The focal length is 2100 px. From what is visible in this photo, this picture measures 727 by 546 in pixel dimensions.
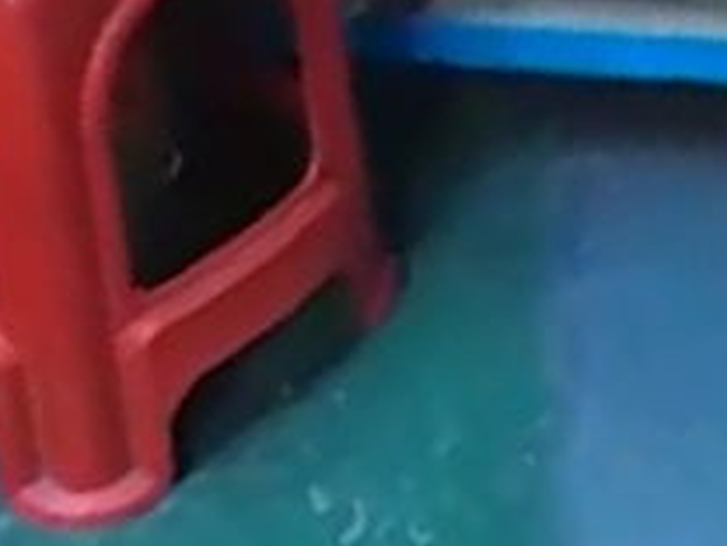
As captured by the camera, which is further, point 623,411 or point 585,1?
point 585,1

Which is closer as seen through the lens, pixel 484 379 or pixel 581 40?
pixel 484 379

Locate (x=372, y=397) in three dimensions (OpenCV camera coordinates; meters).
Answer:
(0.007, 0.091, 1.544)

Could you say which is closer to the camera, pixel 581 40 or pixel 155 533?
pixel 155 533

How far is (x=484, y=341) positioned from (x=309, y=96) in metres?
0.246

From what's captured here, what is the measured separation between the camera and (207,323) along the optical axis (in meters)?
1.489

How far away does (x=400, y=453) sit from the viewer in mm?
1499

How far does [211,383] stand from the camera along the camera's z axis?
60.71 inches

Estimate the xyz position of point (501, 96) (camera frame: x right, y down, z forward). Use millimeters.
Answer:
(118, -151, 1788)

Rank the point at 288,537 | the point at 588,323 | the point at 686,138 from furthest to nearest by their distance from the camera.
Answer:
the point at 686,138 > the point at 588,323 > the point at 288,537

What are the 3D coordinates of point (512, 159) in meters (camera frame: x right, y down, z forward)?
(0.123, -0.094, 1.734)

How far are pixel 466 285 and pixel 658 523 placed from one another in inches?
9.88

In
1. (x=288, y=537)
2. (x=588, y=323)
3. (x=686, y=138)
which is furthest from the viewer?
(x=686, y=138)

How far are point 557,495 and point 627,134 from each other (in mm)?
415

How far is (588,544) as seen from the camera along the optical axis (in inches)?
57.39

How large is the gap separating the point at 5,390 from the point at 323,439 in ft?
0.761

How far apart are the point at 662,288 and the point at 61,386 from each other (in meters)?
0.482

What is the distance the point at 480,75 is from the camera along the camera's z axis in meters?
1.777

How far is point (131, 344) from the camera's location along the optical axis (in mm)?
1468

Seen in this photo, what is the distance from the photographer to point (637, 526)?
146.8cm

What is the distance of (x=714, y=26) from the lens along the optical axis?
186.7 centimetres

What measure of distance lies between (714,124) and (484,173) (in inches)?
9.46

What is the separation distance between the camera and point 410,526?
145.9 centimetres
